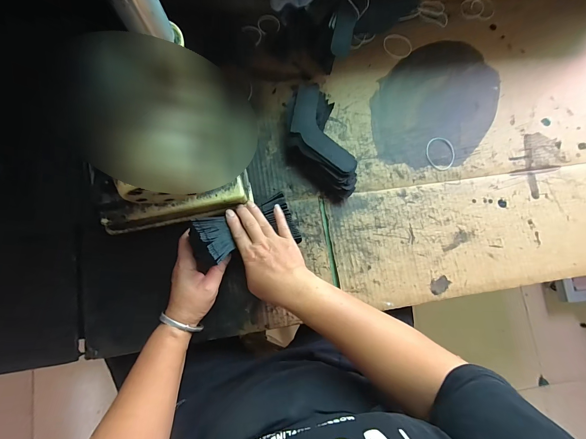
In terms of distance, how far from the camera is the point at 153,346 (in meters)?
0.348

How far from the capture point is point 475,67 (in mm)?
545

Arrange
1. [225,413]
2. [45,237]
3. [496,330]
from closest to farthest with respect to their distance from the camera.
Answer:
1. [225,413]
2. [45,237]
3. [496,330]

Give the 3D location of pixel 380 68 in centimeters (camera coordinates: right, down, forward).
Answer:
(16.3, -28.2, 53.0)

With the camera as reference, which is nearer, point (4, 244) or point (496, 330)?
point (4, 244)

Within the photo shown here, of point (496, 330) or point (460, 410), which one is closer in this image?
point (460, 410)

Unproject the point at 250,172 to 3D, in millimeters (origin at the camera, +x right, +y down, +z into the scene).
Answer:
(-72, -79, 476)

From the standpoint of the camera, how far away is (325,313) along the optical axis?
0.336 metres

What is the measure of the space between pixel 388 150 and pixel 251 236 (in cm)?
29.3

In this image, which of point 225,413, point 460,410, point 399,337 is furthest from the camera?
point 225,413

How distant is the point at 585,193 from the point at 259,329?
63.3cm

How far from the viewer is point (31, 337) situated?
0.555 meters

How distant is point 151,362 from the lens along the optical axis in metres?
0.336

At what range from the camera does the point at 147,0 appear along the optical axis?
0.192 meters

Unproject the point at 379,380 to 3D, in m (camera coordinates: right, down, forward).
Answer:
(0.095, 0.179, 0.315)

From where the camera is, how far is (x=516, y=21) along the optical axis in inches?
22.16

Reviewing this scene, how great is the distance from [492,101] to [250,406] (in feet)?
2.134

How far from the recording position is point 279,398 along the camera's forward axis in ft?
1.119

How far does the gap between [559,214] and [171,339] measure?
2.169ft

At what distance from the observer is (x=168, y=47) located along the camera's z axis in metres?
0.479

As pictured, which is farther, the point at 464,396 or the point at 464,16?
the point at 464,16

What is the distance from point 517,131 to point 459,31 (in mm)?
223

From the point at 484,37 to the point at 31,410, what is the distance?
1763 mm
